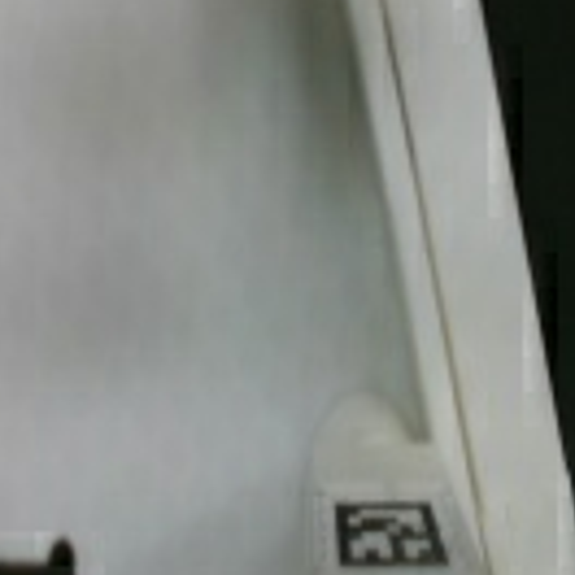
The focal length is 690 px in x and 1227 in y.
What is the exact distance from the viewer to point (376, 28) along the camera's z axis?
157mm

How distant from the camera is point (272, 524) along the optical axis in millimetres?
196

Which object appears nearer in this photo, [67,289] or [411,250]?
[411,250]

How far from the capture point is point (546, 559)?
0.549ft

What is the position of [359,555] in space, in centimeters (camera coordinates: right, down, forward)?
(1.3, 2.8, 12.7)

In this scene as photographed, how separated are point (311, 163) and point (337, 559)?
0.077 m

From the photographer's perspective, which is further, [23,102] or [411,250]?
[23,102]

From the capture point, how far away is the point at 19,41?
0.609ft

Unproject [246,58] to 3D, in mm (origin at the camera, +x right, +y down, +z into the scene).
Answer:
(-11, -35, 185)

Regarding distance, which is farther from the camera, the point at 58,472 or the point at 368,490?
the point at 58,472

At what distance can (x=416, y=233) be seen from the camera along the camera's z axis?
0.529 ft

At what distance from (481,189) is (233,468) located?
0.269 feet

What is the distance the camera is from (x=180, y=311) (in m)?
0.192

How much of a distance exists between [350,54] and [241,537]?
8.2 centimetres

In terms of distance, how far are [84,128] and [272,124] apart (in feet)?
0.165

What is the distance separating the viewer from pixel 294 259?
0.621ft

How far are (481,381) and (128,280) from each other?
9.5cm

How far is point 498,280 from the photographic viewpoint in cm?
16.1

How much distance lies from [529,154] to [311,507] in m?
0.082

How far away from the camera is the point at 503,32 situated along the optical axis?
0.183m

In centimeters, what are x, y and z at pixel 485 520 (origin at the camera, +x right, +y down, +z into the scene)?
(4.8, 3.2, 16.7)
